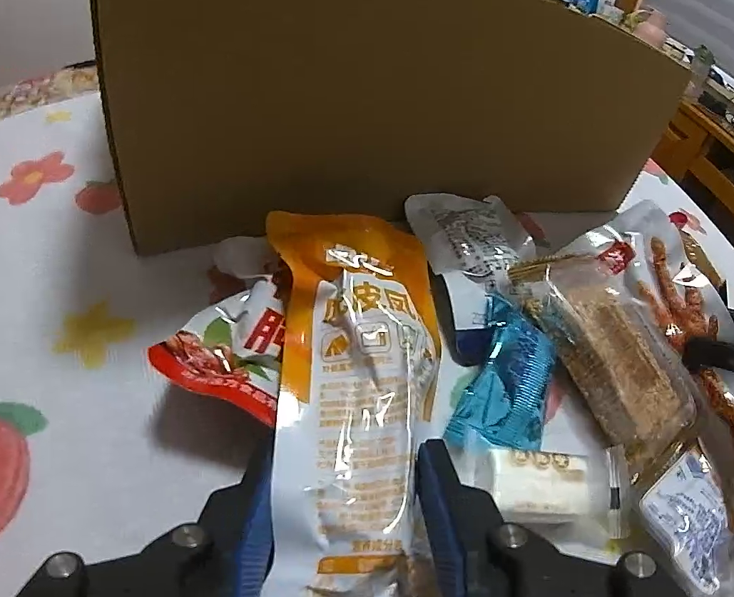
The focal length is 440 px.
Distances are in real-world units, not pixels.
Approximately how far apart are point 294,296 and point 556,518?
0.355 ft

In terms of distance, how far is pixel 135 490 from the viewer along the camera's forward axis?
0.354ft

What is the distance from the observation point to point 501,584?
2.56 inches

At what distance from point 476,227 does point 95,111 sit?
0.918ft

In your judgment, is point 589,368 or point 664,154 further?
point 664,154

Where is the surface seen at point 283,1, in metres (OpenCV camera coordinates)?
(-0.025, -0.093, 0.111)

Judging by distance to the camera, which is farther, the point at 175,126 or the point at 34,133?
the point at 34,133

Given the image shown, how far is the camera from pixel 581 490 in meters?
0.119

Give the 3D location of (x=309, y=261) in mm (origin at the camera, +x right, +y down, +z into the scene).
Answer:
(-19, -12, 144)

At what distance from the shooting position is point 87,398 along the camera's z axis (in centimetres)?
12.4

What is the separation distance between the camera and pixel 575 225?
0.817 ft

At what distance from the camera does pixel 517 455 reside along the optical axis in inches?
4.85

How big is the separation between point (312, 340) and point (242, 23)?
102mm

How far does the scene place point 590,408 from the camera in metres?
0.153

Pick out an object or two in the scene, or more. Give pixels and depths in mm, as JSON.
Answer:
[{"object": "brown cardboard box", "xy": [358, 95], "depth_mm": 149}, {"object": "sesame bar", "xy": [622, 366], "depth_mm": 147}, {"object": "orange-and-white snack packet", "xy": [358, 408], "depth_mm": 116}, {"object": "cloth", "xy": [1, 310], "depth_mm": 138}, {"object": "red packet", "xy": [215, 358], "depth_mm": 125}, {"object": "small white pack", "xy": [543, 488], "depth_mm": 117}]

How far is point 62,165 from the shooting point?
21.0 centimetres

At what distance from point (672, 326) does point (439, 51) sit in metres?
0.153

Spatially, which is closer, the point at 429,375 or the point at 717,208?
the point at 429,375
